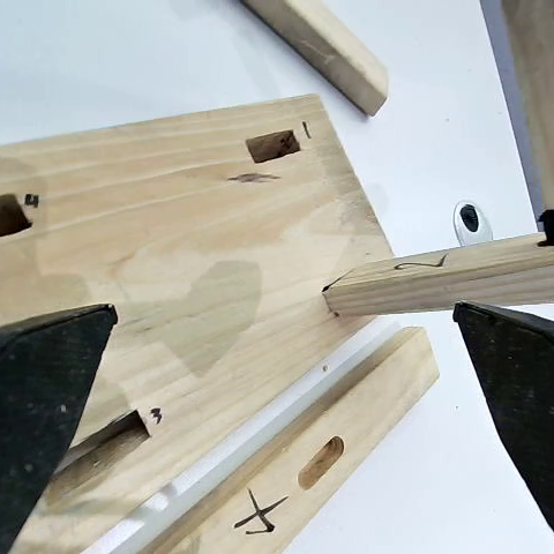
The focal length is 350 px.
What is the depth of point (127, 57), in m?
0.19
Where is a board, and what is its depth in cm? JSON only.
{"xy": [209, 222], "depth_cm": 16.3}
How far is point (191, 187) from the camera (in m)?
0.16
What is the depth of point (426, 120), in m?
0.33
